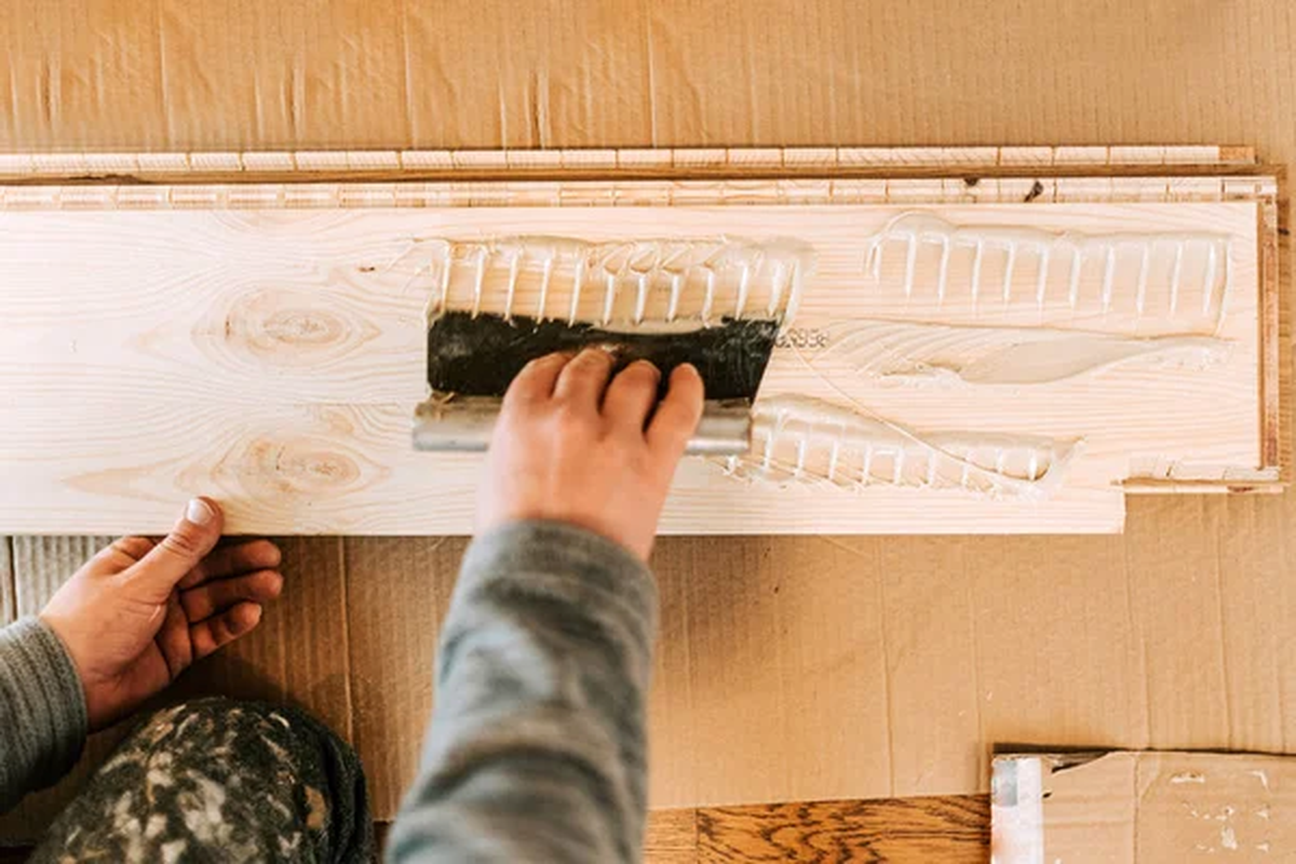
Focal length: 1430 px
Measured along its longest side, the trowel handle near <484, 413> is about 18 cm.
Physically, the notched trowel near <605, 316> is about 21 cm in length.
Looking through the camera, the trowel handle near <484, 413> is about 78 cm away.
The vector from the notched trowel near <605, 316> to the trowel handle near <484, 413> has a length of 9 cm.
